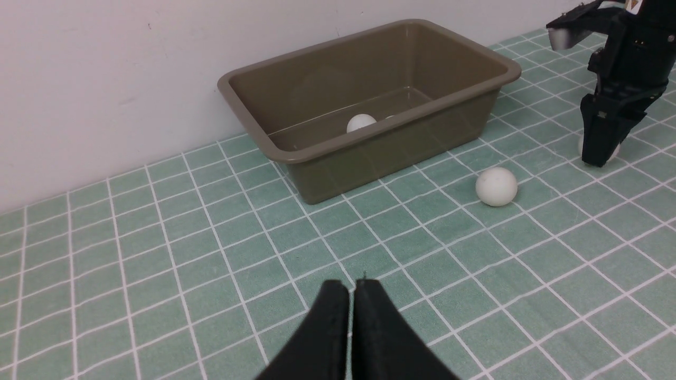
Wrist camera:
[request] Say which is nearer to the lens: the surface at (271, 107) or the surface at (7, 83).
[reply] The surface at (7, 83)
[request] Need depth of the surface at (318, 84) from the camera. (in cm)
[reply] 65.0 cm
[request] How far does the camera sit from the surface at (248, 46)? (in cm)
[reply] 61.4 cm
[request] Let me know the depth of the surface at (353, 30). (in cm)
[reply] 67.1 cm
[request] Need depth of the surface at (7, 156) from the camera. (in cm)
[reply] 55.7 cm
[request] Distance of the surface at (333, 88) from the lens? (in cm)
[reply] 66.2 cm
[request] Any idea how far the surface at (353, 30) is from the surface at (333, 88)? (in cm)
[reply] 8.7 cm
